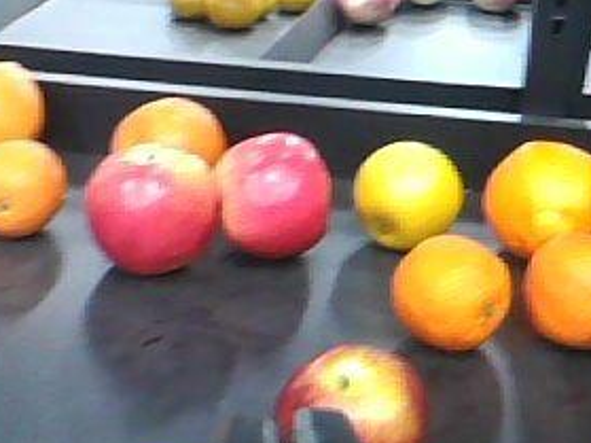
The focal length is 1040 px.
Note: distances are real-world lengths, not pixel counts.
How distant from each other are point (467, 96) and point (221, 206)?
363 mm

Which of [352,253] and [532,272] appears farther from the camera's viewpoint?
[352,253]

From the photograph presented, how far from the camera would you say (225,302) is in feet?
2.383

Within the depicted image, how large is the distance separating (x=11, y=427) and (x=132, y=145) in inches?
12.38

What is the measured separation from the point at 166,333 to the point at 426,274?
0.174 m

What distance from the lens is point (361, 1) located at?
146.9cm

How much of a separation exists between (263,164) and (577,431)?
0.936ft

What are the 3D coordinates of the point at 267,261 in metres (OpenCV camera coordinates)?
(-0.021, 0.031, 0.795)

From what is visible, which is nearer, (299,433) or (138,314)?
(299,433)

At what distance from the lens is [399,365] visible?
518 millimetres

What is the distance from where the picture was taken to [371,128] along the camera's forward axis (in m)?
0.944

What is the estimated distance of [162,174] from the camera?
0.727 m

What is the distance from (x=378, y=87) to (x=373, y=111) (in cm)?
10.6

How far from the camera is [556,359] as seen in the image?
67.8cm

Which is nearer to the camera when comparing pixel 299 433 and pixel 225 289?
pixel 299 433

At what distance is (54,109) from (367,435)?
1.940 feet

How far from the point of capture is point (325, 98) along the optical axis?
0.958m

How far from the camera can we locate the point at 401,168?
0.790 meters

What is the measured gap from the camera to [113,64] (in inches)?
41.81

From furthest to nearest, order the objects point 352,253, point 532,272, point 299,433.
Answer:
point 352,253 > point 532,272 > point 299,433

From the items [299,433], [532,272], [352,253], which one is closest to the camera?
[299,433]

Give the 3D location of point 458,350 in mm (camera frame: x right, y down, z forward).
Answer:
(104, 83, 670)

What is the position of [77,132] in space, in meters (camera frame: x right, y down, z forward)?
(-0.205, -0.084, 0.982)
